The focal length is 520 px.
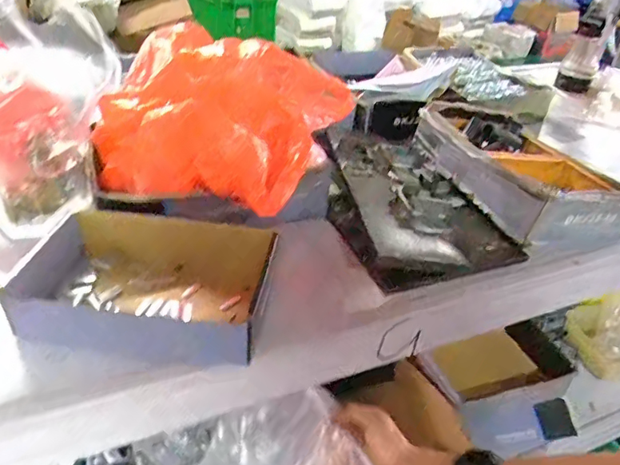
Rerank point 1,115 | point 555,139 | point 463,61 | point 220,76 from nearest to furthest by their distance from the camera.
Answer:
point 1,115
point 220,76
point 555,139
point 463,61

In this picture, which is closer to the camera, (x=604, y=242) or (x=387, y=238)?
(x=387, y=238)

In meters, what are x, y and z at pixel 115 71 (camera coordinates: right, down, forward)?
(-0.225, -0.186, 0.599)

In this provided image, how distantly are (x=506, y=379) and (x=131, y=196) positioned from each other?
774mm

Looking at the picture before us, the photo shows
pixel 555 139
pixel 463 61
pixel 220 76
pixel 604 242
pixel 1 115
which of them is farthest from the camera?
pixel 463 61

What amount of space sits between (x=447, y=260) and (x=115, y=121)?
0.358 m

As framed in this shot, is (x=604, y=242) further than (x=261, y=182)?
Yes

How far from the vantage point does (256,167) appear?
47.0 cm

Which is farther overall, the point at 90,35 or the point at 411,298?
the point at 90,35

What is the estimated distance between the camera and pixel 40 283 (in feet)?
1.361

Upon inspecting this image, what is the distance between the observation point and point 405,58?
1.021 meters

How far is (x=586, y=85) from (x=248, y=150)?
0.824 m

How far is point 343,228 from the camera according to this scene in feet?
1.876

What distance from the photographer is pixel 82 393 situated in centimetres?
41.1

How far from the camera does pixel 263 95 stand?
54.4cm

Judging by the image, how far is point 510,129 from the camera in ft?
2.344

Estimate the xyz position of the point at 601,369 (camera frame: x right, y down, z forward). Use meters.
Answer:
(0.571, 0.269, 1.019)

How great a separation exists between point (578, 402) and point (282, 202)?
0.741 metres

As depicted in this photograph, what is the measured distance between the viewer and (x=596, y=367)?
101.9cm

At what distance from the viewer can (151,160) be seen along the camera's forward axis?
1.709ft

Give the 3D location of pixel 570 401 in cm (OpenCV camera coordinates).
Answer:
(45.8, 29.6, 91.0)

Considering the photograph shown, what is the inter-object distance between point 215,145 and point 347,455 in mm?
316

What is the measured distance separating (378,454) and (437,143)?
1.226 feet
